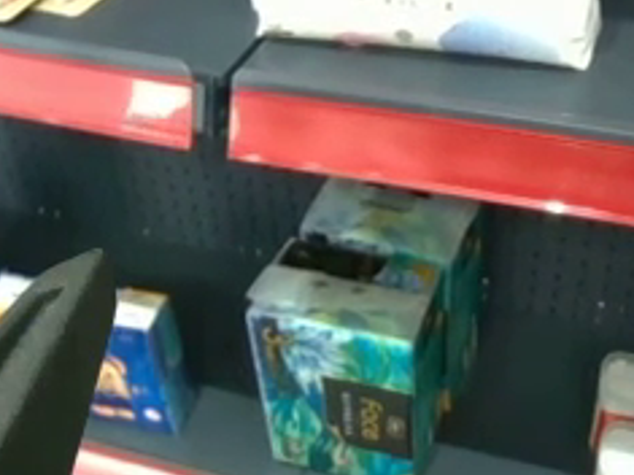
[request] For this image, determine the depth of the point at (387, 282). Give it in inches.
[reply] 25.9
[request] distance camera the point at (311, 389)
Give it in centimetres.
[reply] 67.5
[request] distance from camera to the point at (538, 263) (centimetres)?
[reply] 82.1
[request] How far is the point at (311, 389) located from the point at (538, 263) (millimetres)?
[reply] 276
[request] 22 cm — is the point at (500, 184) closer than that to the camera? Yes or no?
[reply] no
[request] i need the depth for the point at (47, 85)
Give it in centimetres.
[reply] 53.5
